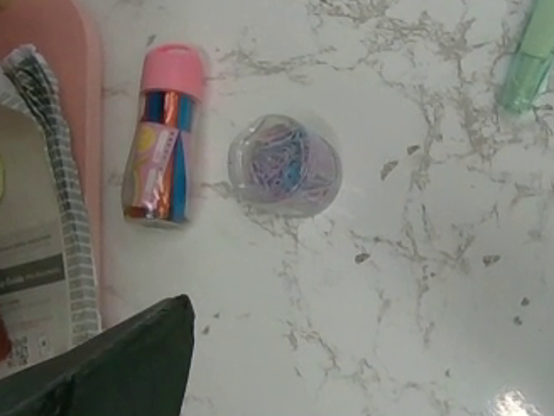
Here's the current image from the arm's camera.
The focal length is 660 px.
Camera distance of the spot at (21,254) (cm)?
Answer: 51.0 centimeters
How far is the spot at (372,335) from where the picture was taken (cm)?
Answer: 42.5 centimeters
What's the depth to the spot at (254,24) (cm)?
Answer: 50.7 centimeters
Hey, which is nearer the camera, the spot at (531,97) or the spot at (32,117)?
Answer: The spot at (531,97)
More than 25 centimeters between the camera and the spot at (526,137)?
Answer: Yep
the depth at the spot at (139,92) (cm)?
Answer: 49.4 centimeters
